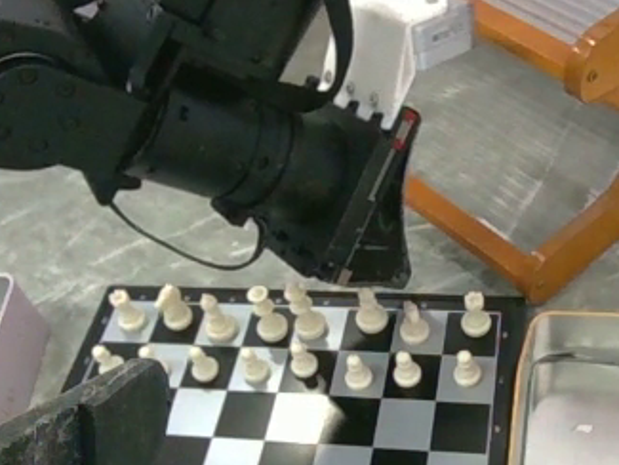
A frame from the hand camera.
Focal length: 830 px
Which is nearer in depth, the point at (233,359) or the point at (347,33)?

The point at (347,33)

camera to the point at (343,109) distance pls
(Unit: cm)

39.6 cm

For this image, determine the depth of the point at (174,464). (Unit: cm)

47.6 cm

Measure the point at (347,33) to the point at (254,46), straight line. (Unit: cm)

4.5 cm

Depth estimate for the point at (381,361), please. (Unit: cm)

49.1 cm

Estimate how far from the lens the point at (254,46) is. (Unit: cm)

33.9 cm

